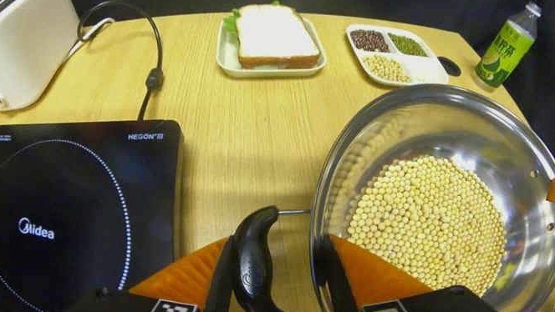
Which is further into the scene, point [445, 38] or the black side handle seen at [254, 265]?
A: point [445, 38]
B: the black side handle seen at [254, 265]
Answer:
A: point [445, 38]
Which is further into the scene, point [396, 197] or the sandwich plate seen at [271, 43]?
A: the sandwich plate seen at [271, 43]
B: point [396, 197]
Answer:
A: the sandwich plate seen at [271, 43]
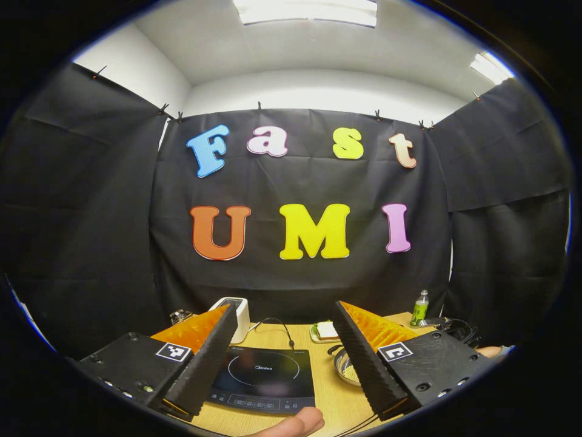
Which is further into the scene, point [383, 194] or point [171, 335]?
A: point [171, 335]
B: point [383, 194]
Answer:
B: point [383, 194]
